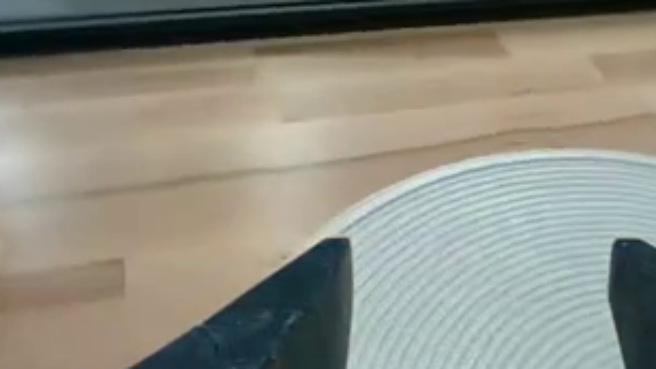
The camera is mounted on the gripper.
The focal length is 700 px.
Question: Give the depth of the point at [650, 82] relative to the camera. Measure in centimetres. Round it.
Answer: 44 cm

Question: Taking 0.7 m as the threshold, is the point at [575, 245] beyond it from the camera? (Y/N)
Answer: N

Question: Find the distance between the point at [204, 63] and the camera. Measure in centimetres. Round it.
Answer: 46 cm

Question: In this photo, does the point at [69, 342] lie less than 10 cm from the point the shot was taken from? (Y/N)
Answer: N

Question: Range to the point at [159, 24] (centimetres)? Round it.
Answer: 47 cm

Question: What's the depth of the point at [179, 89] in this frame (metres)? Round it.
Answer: 0.44 m

